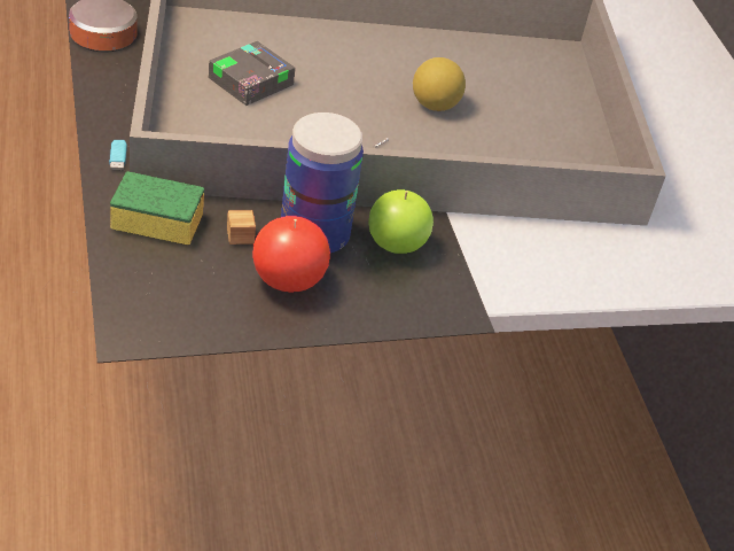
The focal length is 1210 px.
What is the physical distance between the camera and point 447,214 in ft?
4.584

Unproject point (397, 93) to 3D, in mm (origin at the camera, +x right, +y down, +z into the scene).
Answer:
(39, -233, 1553)

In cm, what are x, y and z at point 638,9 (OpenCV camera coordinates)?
(40.3, -39.4, 180.0)

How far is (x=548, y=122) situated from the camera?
155.0 cm

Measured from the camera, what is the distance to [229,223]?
51.02 inches

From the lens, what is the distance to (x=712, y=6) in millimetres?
1783

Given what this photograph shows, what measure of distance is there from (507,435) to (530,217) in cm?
64.0

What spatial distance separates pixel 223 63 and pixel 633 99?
50.7 centimetres

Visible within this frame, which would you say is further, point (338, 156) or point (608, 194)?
point (608, 194)

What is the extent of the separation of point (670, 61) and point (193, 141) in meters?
0.747

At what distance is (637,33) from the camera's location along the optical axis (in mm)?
1749

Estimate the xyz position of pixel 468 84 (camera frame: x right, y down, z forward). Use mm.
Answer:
(133, -250, 1589)

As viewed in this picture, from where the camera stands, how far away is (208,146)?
4.318ft

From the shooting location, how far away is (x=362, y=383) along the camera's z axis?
6.560ft

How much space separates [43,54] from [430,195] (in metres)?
1.452

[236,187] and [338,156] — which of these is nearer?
[338,156]

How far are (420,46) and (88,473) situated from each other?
0.791m

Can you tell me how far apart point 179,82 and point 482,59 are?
413 millimetres

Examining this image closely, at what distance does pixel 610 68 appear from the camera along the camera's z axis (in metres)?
1.562

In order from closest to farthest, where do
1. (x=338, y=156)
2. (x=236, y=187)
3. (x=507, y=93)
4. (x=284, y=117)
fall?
(x=338, y=156), (x=236, y=187), (x=284, y=117), (x=507, y=93)

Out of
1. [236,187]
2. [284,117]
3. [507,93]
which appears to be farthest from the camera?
[507,93]

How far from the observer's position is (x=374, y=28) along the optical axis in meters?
1.660
